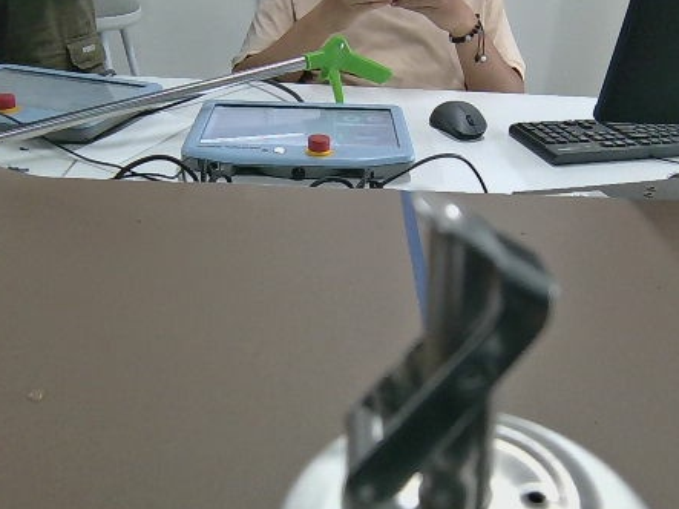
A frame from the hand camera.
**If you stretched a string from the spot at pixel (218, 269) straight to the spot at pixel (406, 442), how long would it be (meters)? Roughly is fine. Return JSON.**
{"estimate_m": 0.34}

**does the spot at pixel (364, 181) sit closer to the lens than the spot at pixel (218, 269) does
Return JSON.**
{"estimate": false}

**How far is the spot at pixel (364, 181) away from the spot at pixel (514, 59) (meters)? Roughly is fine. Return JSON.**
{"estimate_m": 0.74}

